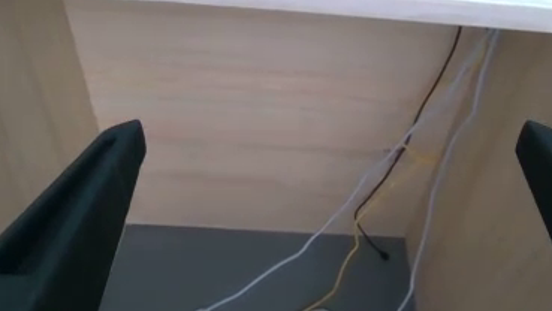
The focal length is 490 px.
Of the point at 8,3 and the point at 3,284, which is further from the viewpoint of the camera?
the point at 8,3

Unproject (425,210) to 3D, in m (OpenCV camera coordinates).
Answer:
(0.346, 0.127, 1.137)

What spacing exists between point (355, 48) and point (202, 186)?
0.508m

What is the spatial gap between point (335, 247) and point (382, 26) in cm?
60.6

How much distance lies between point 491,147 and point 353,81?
0.895ft

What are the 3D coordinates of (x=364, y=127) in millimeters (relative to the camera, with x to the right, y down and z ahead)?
(181, -56, 1013)

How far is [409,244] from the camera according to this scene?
4.060 ft

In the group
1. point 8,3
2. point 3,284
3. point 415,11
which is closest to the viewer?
point 3,284

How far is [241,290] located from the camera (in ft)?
3.839

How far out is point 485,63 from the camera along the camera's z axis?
2.782 feet

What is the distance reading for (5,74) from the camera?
696 mm

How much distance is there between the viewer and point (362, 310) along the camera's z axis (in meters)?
1.153

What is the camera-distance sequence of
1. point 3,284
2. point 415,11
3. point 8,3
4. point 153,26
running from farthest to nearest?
point 153,26
point 8,3
point 415,11
point 3,284

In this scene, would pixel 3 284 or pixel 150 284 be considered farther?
pixel 150 284

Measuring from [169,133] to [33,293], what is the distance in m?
0.995

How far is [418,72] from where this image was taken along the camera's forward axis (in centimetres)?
90.8

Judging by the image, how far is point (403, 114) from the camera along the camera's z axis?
3.228 feet

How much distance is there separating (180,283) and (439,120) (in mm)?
691

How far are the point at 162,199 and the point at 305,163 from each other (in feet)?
1.221

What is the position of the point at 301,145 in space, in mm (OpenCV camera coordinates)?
(54, -20, 1064)

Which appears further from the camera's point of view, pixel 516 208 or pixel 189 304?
pixel 189 304

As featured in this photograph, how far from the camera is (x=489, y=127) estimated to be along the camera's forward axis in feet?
2.738

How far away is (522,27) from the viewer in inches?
12.73
